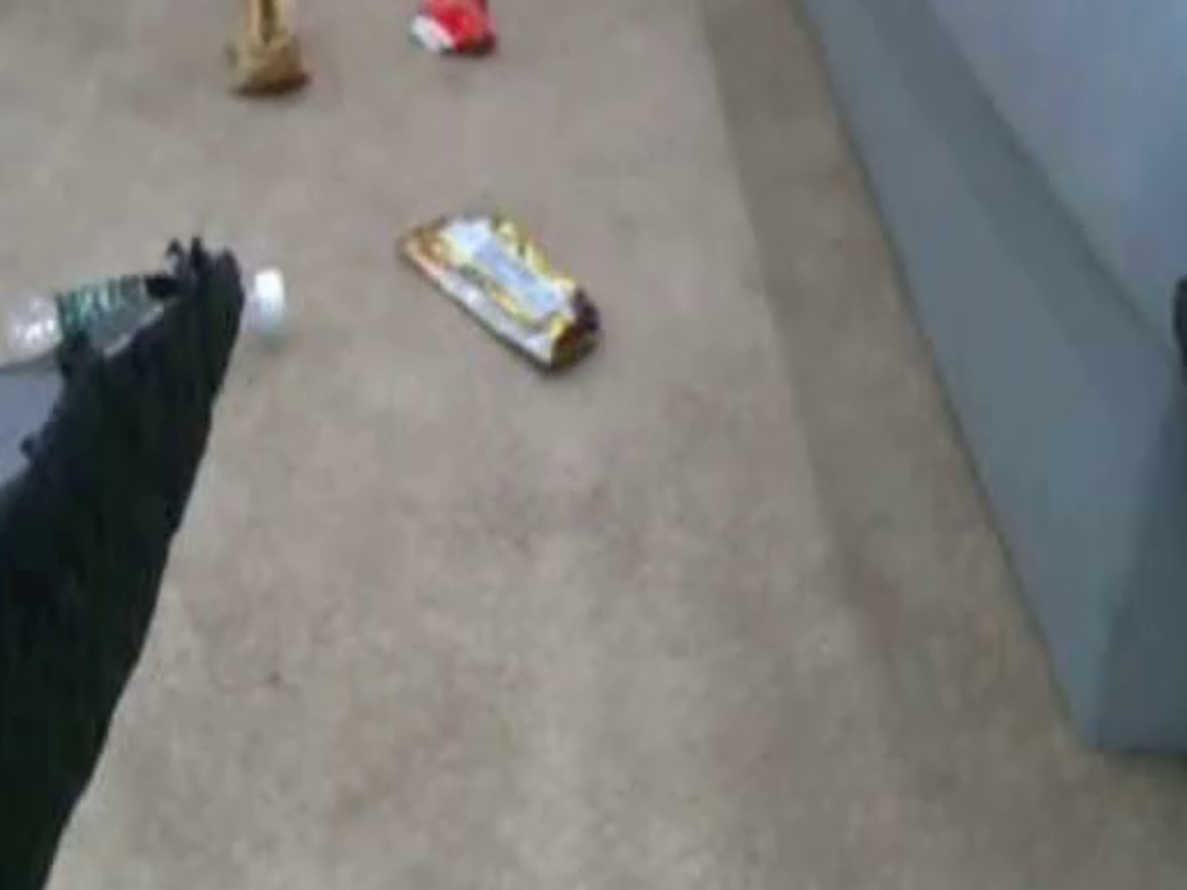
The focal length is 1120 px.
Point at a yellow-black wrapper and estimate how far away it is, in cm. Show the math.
Position in the image: (487, 266)
Endpoints: (476, 317), (537, 247)
Size in pixels = √((537 - 476)² + (317 - 247)²) = 93 px
Physical size ≈ 7.1 cm
Distance = focal length · physical size / size in pixels = 1120 · 7.1 / 93 = 85.5 cm
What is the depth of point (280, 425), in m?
0.734
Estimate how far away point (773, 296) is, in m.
0.853
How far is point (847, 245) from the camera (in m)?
0.910
